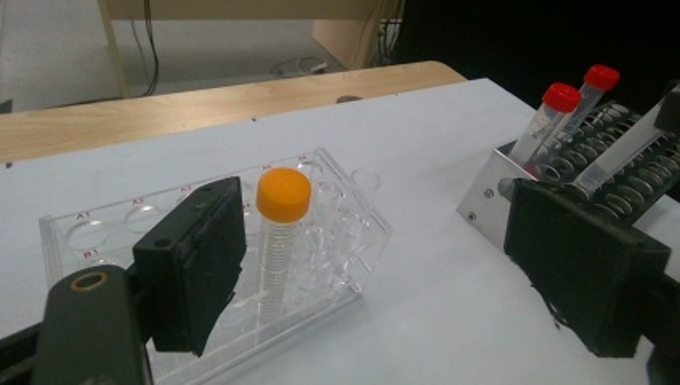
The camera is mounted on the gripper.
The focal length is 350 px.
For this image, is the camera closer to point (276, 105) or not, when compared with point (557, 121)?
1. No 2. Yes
1
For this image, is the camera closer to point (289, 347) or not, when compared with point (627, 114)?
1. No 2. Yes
2
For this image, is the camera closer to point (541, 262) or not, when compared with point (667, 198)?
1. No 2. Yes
2
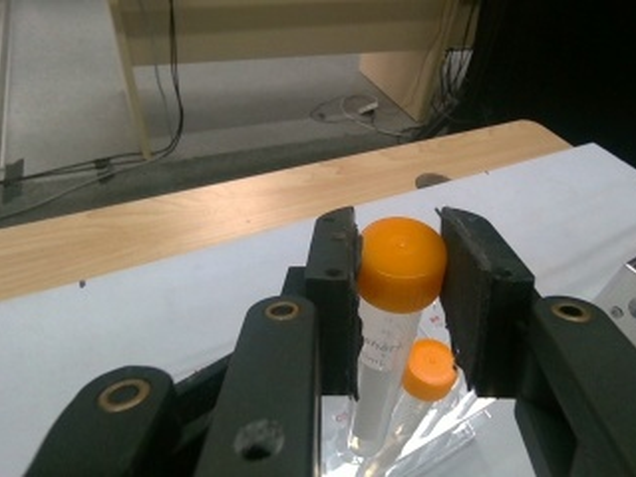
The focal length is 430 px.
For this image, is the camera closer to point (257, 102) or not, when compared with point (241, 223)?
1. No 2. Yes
1
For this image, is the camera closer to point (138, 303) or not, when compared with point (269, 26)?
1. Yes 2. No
1
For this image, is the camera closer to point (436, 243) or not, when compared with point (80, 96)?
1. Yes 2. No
1
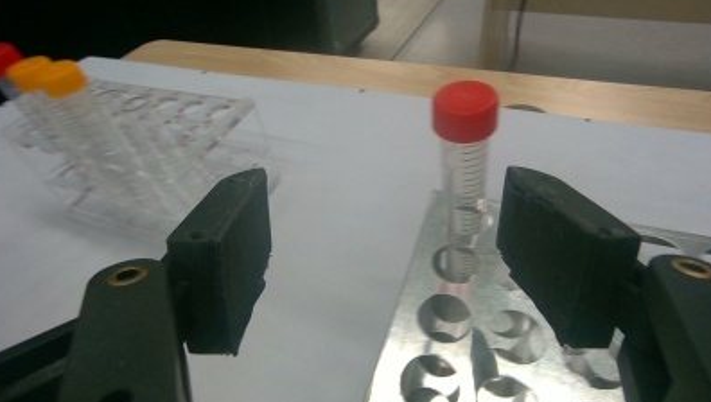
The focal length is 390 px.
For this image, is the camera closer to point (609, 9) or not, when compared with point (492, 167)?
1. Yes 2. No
2
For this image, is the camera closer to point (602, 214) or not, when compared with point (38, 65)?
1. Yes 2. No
1
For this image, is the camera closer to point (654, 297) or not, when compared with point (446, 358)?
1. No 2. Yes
2
